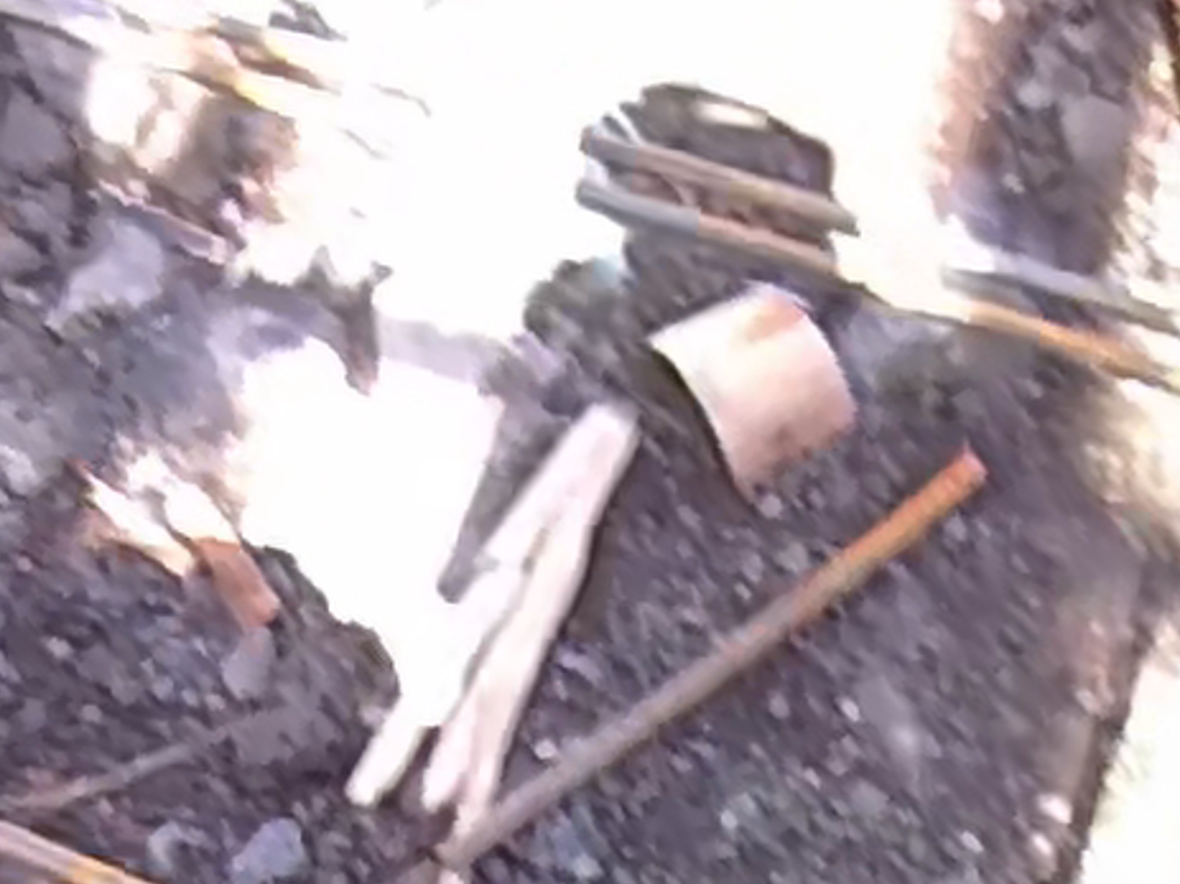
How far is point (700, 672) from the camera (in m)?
0.66
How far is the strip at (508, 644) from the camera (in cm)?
66.4
